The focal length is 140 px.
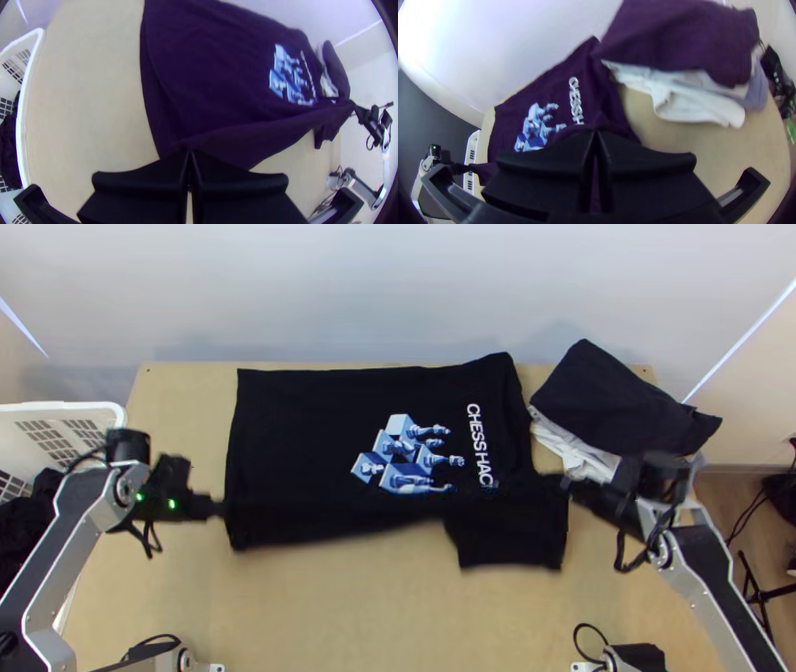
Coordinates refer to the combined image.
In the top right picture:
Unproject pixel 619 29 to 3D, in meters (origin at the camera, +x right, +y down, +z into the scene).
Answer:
(0.041, -0.119, 0.238)

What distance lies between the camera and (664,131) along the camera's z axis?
221 mm

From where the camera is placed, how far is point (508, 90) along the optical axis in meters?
0.77

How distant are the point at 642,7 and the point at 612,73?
159mm

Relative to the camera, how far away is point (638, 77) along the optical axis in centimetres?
26.7

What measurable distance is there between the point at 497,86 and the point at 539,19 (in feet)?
1.79

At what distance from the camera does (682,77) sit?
188mm

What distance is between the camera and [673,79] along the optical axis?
0.20 metres

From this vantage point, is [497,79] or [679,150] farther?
[497,79]

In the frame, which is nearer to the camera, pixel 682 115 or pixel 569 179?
pixel 569 179

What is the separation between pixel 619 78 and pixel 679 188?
0.28 metres

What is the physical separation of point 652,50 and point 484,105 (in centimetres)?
122.0

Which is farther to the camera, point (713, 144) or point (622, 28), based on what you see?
point (622, 28)

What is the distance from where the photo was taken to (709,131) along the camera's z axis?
0.583ft

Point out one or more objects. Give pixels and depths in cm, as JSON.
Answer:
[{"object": "t-shirt", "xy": [563, 83], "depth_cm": 40.3}]

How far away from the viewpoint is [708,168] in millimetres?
149

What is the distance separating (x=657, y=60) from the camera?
209 millimetres

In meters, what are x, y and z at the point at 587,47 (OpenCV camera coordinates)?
(-0.031, -0.144, 0.416)
